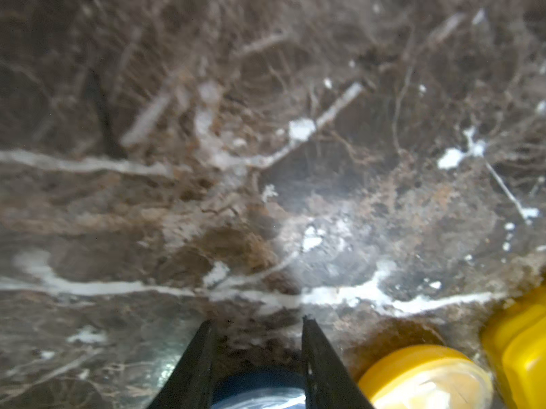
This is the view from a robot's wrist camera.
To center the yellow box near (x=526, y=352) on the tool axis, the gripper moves 0.130 m right and 0.022 m down.
